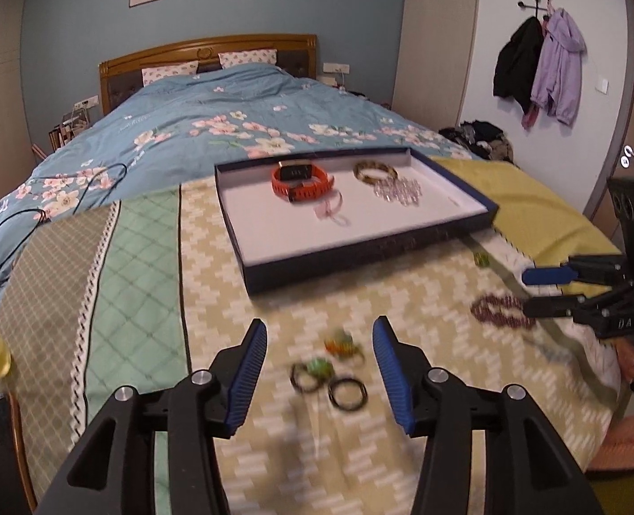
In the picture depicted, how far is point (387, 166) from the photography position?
373 millimetres

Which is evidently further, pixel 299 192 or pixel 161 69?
pixel 161 69

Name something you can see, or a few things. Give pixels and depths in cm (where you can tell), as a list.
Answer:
- olive-and-white brick-patterned cloth (406, 310): 19.7 cm
- orange rubber watch band (301, 181)

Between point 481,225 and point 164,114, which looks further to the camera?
point 164,114

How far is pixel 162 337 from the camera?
0.531ft

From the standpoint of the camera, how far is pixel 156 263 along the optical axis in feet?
0.698

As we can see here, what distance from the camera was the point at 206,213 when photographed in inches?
10.90

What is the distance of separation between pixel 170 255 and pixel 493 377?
280 millimetres

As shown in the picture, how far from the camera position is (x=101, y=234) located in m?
0.237

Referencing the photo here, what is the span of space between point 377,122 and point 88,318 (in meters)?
1.102

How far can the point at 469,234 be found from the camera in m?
0.278

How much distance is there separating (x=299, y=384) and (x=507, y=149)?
6.200ft

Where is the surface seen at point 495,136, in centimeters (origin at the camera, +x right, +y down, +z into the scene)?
(114.5, -77.4, 136.3)

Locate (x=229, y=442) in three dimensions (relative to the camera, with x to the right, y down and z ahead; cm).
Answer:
(-4.7, 9.9, 11.8)

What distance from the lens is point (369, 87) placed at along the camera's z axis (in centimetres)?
224.3

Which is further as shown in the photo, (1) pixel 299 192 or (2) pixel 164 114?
(2) pixel 164 114

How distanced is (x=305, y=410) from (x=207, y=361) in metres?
0.067

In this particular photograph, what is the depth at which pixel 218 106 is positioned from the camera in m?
0.907
